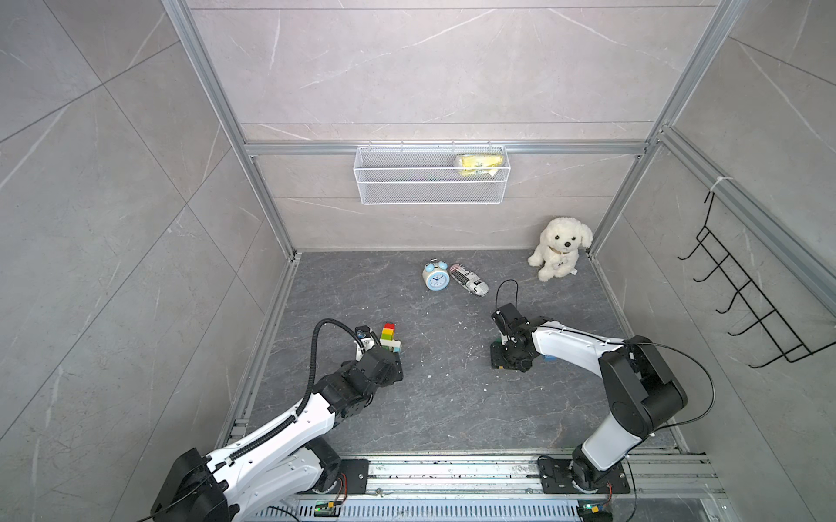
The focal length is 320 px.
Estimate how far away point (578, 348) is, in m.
0.561
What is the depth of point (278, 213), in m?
1.132
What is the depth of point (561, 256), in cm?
107.0
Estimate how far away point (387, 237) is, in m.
1.230
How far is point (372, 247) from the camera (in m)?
1.270
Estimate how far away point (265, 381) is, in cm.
90.7
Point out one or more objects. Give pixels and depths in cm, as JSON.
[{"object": "aluminium mounting rail", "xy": [500, 477], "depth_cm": 76.2}, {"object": "blue alarm clock", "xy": [436, 275], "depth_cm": 106.5}, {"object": "white plush dog", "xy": [556, 252], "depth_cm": 106.0}]
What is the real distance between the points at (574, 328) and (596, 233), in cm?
40.8
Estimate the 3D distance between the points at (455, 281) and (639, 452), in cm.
69.2
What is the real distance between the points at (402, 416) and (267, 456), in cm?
43.4
